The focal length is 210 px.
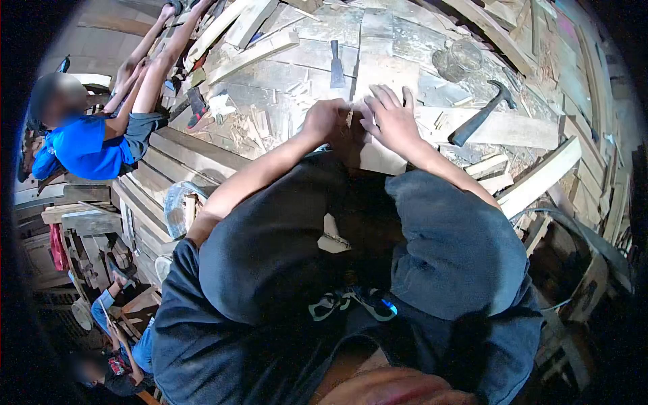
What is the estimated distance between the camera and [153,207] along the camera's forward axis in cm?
74.1

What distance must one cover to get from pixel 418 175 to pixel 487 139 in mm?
417

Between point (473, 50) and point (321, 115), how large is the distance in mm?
619

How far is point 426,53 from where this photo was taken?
486mm

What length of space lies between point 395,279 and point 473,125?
51.8 cm

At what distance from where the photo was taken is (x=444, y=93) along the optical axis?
50.8 cm

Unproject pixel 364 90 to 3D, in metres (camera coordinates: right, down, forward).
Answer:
(0.073, -0.241, 0.412)

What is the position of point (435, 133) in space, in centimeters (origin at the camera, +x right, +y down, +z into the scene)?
(30.8, -19.3, 53.6)

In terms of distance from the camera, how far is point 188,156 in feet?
1.98

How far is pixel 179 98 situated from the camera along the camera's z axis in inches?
27.77

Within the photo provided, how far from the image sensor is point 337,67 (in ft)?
1.81

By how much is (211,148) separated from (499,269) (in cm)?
85.3

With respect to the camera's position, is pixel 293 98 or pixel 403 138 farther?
pixel 293 98

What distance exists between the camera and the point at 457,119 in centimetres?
50.9

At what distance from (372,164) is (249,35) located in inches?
27.33

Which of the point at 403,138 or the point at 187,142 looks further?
the point at 187,142

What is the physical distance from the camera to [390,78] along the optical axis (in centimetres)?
39.1

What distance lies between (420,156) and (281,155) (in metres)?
0.25

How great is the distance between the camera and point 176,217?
51.2 cm

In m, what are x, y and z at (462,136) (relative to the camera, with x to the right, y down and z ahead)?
(0.370, -0.175, 0.481)
